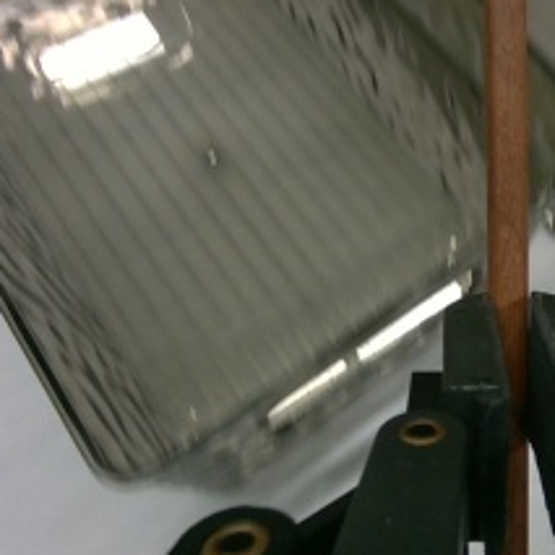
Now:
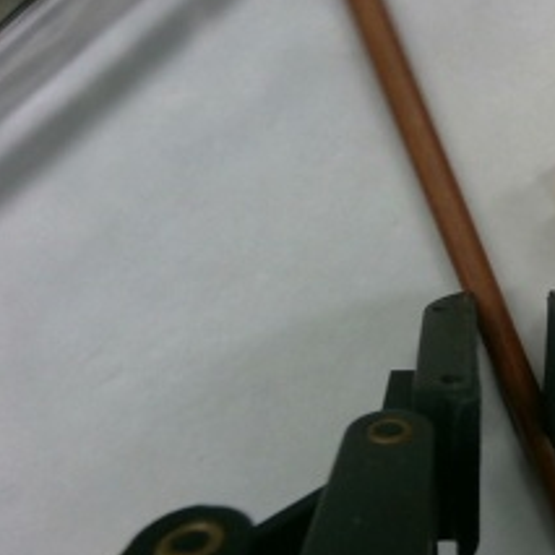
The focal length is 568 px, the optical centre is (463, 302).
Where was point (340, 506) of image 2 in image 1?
on the gripper
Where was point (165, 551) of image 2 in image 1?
on the gripper
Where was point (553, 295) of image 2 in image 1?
on the gripper
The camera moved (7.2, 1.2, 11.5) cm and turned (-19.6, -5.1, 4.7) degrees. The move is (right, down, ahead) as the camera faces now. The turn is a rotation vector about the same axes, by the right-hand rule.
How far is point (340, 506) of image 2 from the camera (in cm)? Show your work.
Match in image 1: it moves with the camera, so can't triangulate
Depth ≈ 5.7 cm
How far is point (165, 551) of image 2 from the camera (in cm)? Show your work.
Match in image 1: it moves with the camera, so can't triangulate
Depth ≈ 5.5 cm
